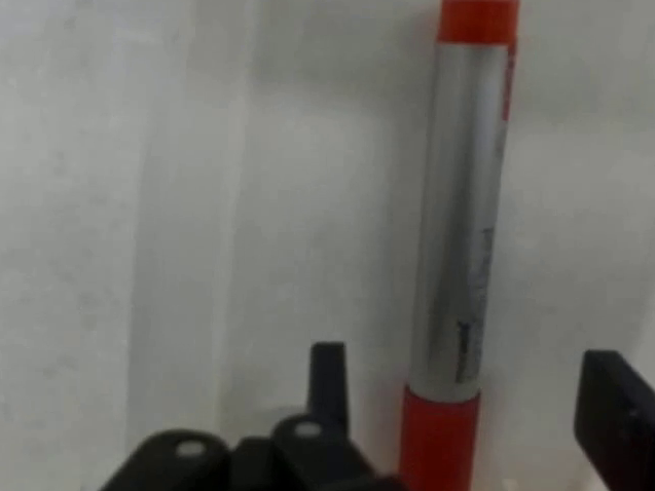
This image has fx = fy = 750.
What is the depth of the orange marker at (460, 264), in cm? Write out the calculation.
Physical size ≈ 1.7 cm
Endpoints: (420, 261), (491, 268)
Apparent size = √((491 - 420)² + (268 - 261)²) = 71 px
Distance = focal length · physical size / apparent size = 750 · 1.7 / 71 = 18.0 cm
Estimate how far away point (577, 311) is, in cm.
19.6
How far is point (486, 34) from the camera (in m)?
0.16
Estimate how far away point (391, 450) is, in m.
0.21
